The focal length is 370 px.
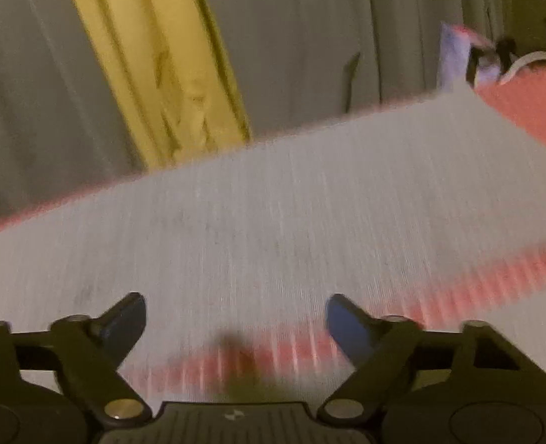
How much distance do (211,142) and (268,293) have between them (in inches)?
37.07

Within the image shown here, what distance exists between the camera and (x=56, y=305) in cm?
28.7

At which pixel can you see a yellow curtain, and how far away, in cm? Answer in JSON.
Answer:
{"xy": [129, 23], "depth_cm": 83.8}

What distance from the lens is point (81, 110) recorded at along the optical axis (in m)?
0.953

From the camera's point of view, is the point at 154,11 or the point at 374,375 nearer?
the point at 374,375

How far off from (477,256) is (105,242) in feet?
1.048

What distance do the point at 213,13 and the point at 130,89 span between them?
12.78 inches

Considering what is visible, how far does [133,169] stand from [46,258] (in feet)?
2.796

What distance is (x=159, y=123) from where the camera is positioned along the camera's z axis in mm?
1061

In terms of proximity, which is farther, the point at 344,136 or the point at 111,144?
the point at 111,144

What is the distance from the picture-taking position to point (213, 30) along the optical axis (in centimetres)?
91.5

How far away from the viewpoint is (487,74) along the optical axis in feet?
2.340

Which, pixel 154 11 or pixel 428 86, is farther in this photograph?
pixel 428 86

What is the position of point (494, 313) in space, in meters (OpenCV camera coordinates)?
(0.144, 0.058, 0.204)

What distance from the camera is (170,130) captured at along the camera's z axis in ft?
3.570

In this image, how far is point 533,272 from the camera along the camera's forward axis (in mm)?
214

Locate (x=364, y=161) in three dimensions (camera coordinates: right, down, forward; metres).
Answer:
(0.084, -0.054, 0.329)

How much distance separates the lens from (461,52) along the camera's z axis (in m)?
0.762
